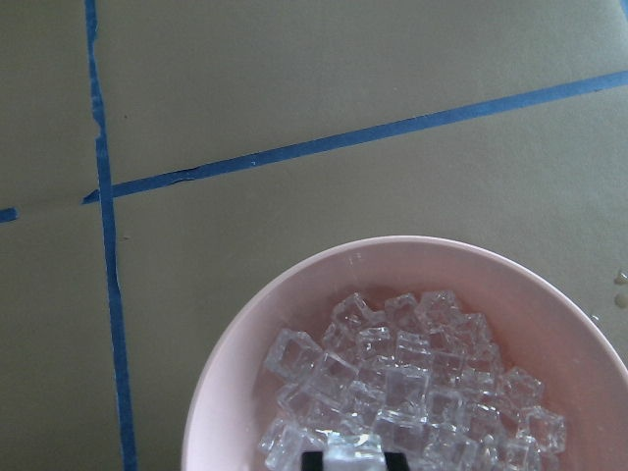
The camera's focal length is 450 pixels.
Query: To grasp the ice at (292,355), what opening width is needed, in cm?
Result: I'd say 2.7 cm.
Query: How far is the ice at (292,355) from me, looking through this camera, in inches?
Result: It's roughly 10.4 in from the lens.
